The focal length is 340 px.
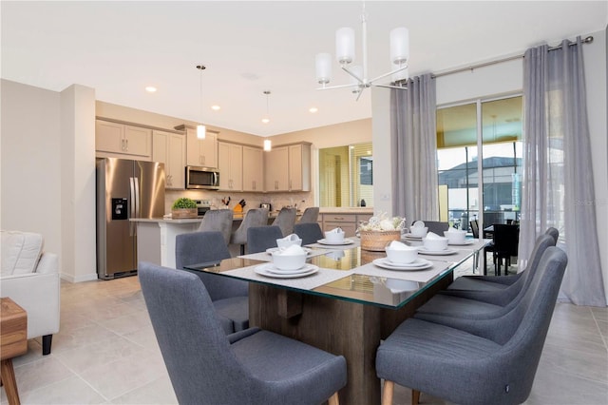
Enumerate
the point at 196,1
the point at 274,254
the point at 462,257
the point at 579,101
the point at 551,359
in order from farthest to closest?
the point at 579,101 → the point at 196,1 → the point at 551,359 → the point at 462,257 → the point at 274,254

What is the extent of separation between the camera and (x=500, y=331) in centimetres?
138

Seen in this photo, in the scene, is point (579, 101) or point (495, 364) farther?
point (579, 101)

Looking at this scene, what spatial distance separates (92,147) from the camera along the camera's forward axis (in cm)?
473

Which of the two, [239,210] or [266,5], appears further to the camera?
[239,210]

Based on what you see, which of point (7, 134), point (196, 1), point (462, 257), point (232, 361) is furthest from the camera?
point (7, 134)

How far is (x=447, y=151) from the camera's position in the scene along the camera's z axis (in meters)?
4.40

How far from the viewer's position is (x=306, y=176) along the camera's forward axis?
7.00m

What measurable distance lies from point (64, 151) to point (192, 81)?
7.01 feet

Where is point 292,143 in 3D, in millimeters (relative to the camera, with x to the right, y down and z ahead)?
(-252, -1259, 7188)

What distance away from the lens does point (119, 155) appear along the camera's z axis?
17.1 ft

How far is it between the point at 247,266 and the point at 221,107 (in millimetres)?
4541

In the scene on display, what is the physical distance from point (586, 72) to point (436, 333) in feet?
11.5

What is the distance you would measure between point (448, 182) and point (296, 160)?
335 cm

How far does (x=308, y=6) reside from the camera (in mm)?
2809

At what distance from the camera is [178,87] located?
4.65 meters

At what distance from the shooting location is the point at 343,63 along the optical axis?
2.19 metres

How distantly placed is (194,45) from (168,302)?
3.26m

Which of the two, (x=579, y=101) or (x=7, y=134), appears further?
(x=7, y=134)

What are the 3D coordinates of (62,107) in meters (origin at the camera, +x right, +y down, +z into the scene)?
(-3.42, -1.34, 4.80)

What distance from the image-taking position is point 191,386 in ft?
3.06

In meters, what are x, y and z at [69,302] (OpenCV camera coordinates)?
(-2.49, 1.07, 3.61)

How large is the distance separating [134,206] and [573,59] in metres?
5.65
